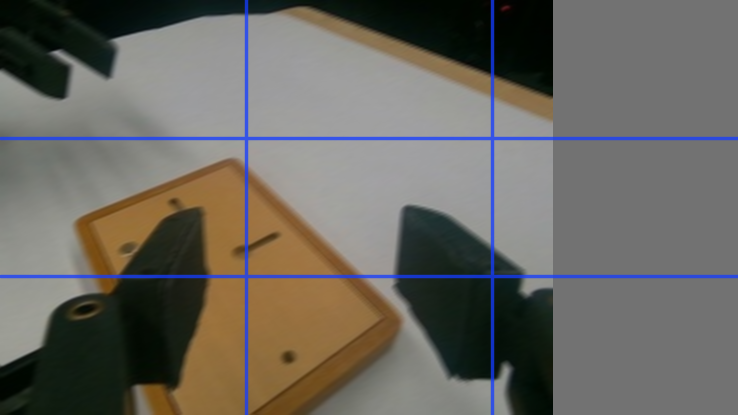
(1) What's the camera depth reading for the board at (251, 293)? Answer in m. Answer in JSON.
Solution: {"estimate_m": 0.197}
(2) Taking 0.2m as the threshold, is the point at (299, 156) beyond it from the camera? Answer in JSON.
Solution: {"estimate": true}
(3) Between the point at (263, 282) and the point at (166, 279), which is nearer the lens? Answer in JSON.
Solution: {"estimate": "point at (166, 279)"}
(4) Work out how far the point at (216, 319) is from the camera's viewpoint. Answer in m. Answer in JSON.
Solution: {"estimate_m": 0.186}
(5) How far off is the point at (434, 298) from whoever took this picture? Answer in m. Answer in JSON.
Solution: {"estimate_m": 0.082}
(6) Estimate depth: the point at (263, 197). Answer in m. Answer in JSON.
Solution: {"estimate_m": 0.251}
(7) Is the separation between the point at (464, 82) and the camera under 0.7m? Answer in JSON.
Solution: {"estimate": true}
